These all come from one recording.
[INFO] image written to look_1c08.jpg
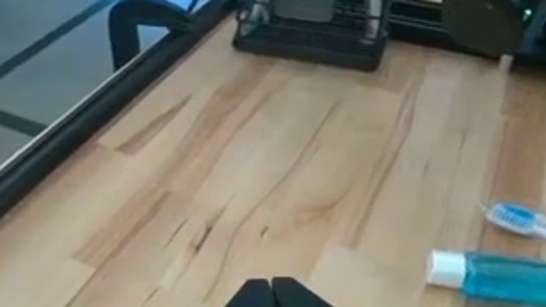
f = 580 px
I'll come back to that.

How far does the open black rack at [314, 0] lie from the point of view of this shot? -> Approximately 552 mm.
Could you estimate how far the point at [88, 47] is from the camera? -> Approximately 2373 mm.
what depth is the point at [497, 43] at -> Approximately 425 mm.
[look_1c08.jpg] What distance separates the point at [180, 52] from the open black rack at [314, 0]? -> Approximately 149 mm.
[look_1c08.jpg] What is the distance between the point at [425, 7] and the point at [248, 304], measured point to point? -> Approximately 643 mm.
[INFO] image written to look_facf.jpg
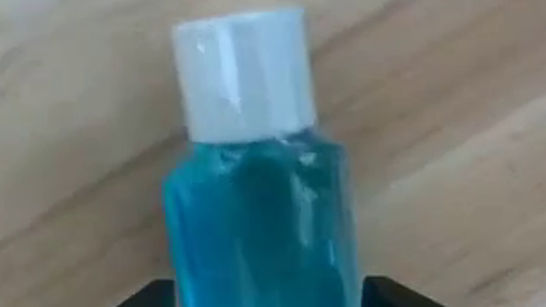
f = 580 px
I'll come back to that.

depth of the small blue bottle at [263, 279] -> Approximately 99 mm.
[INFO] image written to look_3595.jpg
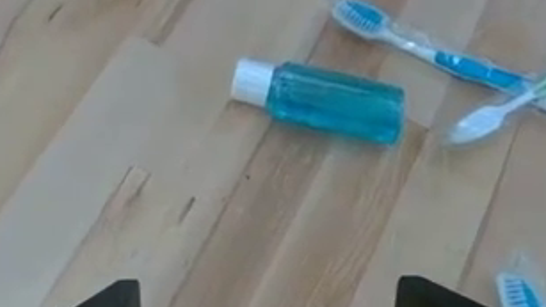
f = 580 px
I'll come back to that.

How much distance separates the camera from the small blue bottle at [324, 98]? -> Approximately 307 mm.
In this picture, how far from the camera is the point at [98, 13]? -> Approximately 334 mm.
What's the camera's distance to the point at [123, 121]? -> Approximately 307 mm.
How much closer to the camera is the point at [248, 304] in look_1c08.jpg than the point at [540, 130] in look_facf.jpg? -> 39 mm.
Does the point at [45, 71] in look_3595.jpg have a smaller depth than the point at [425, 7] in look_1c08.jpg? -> Yes.
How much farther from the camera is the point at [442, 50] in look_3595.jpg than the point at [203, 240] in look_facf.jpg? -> 247 mm.
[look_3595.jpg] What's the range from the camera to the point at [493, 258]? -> Approximately 301 mm.
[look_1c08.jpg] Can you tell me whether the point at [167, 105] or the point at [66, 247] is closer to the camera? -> The point at [66, 247].
